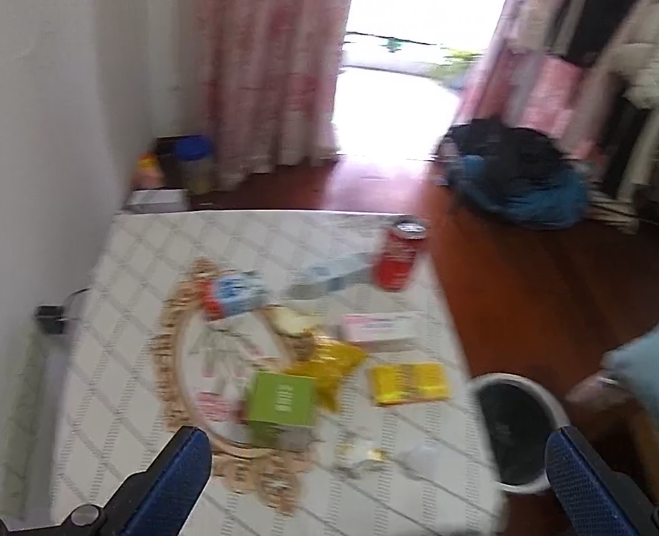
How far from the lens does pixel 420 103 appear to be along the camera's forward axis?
2305 millimetres

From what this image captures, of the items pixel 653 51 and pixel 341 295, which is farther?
pixel 653 51

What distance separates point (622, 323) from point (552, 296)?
33.6cm

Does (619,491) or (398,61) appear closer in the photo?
(619,491)

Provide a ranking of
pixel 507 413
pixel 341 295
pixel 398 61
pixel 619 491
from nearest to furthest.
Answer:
pixel 619 491 → pixel 341 295 → pixel 507 413 → pixel 398 61

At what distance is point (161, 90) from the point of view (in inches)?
54.88

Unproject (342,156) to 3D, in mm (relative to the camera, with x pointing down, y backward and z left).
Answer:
(-484, -1717, -49)

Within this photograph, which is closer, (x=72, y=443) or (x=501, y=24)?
(x=72, y=443)

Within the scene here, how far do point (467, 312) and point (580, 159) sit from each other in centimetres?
91.5

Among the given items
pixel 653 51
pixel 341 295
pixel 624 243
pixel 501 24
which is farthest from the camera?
pixel 624 243

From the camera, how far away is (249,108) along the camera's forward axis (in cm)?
126.8

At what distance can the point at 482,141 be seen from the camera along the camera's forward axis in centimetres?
146.6

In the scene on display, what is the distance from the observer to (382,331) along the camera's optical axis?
53.0 centimetres

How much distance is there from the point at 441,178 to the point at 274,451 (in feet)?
4.909

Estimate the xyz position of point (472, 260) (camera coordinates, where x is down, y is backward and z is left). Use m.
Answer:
(-0.032, -1.345, -0.493)

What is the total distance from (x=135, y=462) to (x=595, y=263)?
1732 millimetres

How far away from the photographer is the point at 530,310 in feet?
3.996

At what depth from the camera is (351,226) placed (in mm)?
718

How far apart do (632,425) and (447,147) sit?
1.307 meters

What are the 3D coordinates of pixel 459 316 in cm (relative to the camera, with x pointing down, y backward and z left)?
(14.3, -116.6, -38.8)

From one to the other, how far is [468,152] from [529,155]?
248 mm

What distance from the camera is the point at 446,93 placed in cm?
253.7

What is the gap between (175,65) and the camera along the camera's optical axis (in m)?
1.338
